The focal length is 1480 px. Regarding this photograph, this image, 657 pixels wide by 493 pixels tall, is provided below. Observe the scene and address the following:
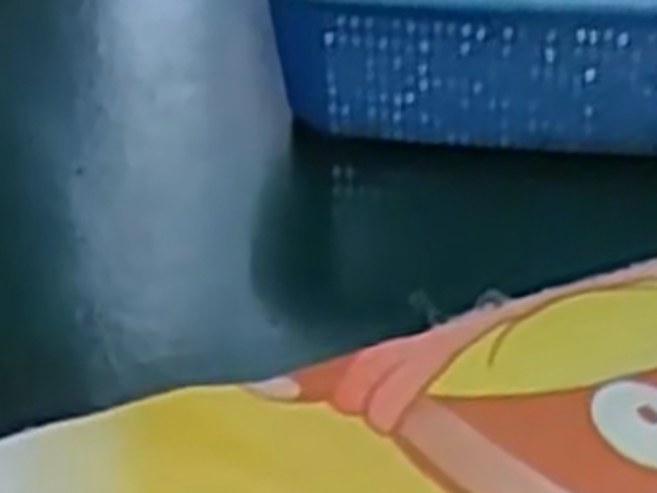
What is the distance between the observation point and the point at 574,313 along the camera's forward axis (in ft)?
1.529

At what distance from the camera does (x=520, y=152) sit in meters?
0.541

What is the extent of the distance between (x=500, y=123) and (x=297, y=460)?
0.583ft

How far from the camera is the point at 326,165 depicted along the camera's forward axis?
0.551 metres

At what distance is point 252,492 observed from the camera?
404 mm

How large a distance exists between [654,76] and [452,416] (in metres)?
0.151

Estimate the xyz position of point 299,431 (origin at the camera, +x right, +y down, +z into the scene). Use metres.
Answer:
(-0.008, 0.053, 0.425)

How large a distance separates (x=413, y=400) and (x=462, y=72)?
0.141 m

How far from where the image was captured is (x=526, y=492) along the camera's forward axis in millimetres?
403

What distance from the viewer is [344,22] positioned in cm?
51.6

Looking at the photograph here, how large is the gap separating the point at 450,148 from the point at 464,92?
23 millimetres

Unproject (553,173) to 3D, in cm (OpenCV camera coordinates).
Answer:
(8.2, -2.6, 53.9)

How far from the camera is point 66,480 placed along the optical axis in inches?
16.33

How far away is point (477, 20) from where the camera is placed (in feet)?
1.662

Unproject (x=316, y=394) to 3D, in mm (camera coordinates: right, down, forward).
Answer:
(-4, 44, 440)

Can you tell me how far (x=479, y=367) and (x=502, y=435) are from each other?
2.6 cm

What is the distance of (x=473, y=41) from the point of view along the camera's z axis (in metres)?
0.515

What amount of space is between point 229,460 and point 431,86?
178mm
